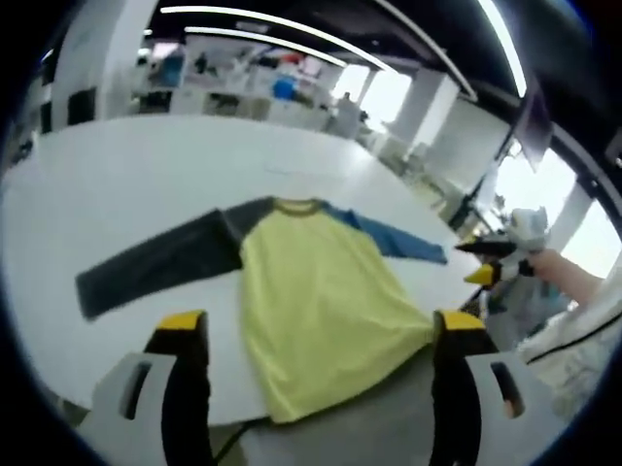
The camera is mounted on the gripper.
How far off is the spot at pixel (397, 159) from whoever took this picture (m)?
Close to 3.651 meters.
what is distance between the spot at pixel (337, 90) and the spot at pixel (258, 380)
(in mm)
Close to 6418 millimeters.
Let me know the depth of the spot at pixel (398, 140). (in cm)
It's about 350.2 centimeters away.
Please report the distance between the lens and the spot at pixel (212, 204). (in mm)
398 millimeters.
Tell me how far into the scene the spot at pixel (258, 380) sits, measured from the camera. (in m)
Around 0.195 meters.
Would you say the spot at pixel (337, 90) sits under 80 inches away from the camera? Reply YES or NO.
NO
